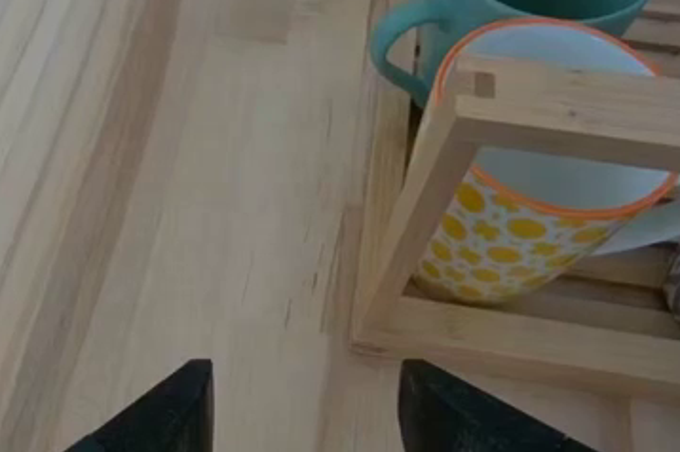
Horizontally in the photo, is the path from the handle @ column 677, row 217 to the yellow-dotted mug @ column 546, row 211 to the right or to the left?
left
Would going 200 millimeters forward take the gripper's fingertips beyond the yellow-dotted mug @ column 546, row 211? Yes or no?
Yes
